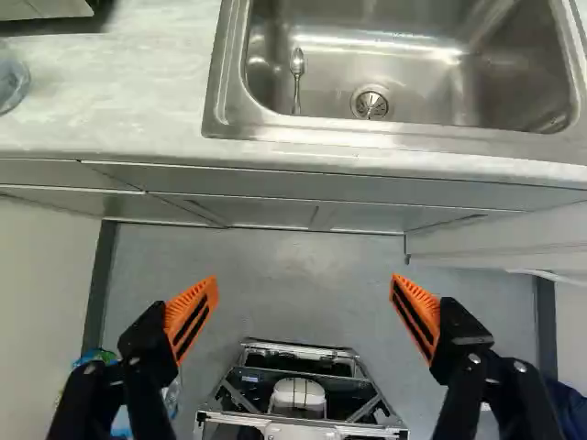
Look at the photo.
larger camera distance the steel sink seen at column 404, row 65 or pixel column 80, row 319 - pixel column 80, row 319
larger camera distance pixel column 370, row 233 or the spoon seen at column 297, row 69 - pixel column 370, row 233
larger camera distance pixel column 158, row 27 or pixel column 238, row 299 - pixel column 238, row 299
larger camera distance pixel column 227, row 423 or pixel column 467, row 142 - pixel column 227, row 423
lens-to-pixel column 249, row 27 distance - 0.340 m
